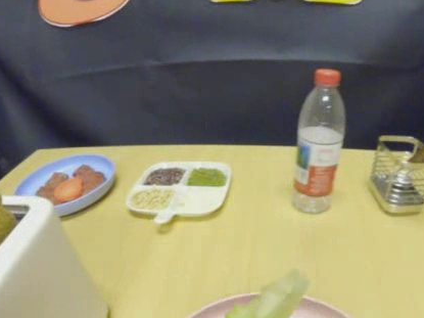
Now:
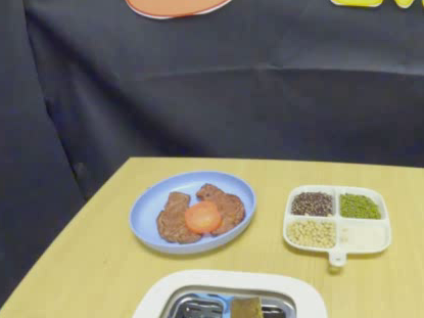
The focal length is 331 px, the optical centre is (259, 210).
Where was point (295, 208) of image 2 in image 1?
[147, 180]
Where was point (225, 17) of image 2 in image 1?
[119, 21]
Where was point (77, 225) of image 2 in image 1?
out of view
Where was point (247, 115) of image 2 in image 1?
[134, 107]
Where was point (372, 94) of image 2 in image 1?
[247, 81]
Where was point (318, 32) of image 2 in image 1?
[198, 28]
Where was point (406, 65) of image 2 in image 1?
[281, 52]
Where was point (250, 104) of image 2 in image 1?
[137, 97]
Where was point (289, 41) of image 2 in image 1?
[170, 38]
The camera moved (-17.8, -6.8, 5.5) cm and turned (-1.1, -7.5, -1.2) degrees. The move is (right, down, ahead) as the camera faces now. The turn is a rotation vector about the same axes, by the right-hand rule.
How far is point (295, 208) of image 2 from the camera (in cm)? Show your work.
Match in image 1: (147, 180)
Lens distortion: too large to triangulate
Depth ≈ 51.5 cm
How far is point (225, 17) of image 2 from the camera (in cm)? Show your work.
Match in image 1: (119, 21)
Lens distortion: too large to triangulate
Depth ≈ 58.3 cm
